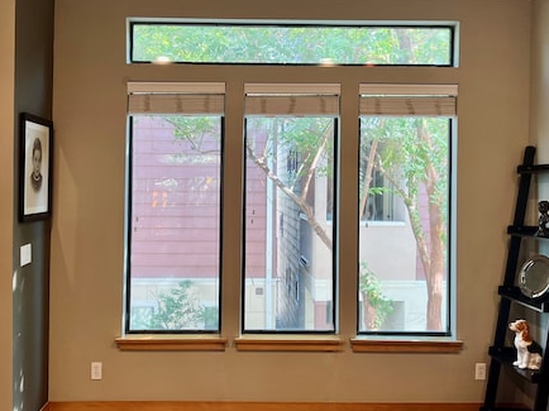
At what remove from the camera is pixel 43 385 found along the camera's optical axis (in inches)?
130

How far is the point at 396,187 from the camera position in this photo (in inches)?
139

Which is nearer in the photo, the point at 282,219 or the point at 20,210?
the point at 20,210

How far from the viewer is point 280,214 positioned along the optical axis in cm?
351

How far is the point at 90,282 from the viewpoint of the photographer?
3386mm

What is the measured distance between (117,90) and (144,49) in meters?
0.34

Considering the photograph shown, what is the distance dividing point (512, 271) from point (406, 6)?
188 centimetres

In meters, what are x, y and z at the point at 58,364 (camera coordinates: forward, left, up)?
(3.38, 1.44, -1.06)

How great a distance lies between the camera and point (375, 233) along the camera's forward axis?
3543 millimetres

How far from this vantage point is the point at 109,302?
3393 millimetres

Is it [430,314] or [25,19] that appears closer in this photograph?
[25,19]

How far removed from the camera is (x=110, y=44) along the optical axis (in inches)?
131

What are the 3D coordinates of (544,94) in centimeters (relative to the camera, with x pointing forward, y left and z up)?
(333, -174, 72)

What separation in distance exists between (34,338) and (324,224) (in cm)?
199

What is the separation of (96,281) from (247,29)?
1983 mm

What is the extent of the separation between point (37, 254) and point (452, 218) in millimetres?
2733

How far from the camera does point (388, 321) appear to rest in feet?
11.7

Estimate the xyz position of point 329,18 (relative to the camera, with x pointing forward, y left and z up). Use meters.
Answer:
(3.40, -0.37, 1.26)

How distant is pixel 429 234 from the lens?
3.57 meters

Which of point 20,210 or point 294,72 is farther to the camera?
point 294,72

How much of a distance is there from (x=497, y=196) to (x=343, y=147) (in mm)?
1094
